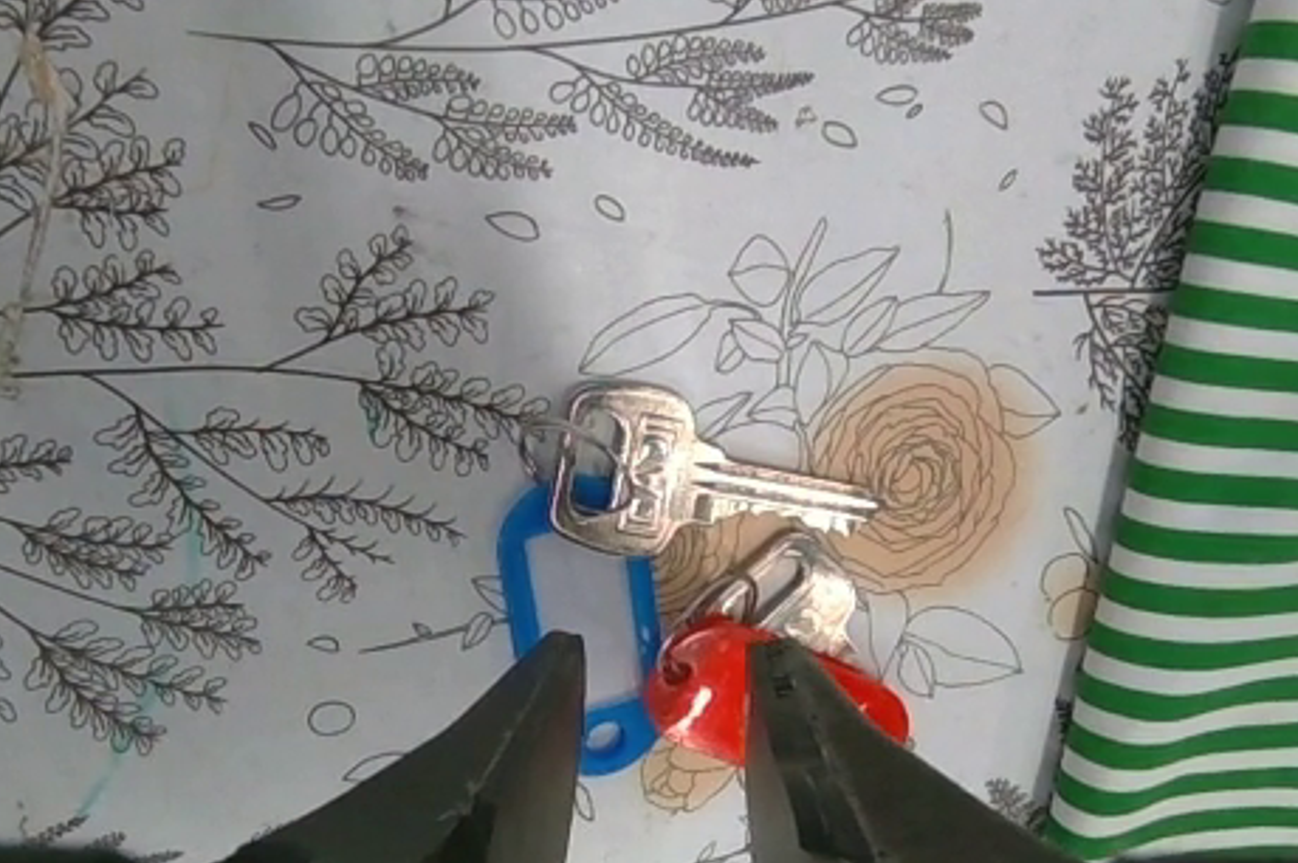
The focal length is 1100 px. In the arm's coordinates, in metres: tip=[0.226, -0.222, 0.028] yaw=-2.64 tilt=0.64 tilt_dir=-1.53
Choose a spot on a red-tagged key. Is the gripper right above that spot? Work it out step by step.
Red-tagged key: at (698, 681)
Where the gripper would land: (620, 614)
Gap right in the picture ≈ 0.011 m
Gap up in the picture ≈ -0.009 m
Picture right, in the arm's axes = (cos(yaw), sin(yaw)) = (cos(-2.64), sin(-2.64)) = (-0.877, -0.481)
Picture up, in the arm's axes = (-sin(yaw), cos(yaw)) = (0.481, -0.877)
Move = gap right × picture right + gap up × picture up = 0.011 × (-0.877, -0.481) + (-0.009) × (0.481, -0.877) = (-0.014, 0.003) m
New position = tip + move = (0.226, -0.222) + (-0.014, 0.003) = (0.212, -0.219) m
Length of the move = √((-0.014)² + 0.003²) = 0.014 m
Lined up (within 0.02 m)? 0.014 < 0.02, so yes
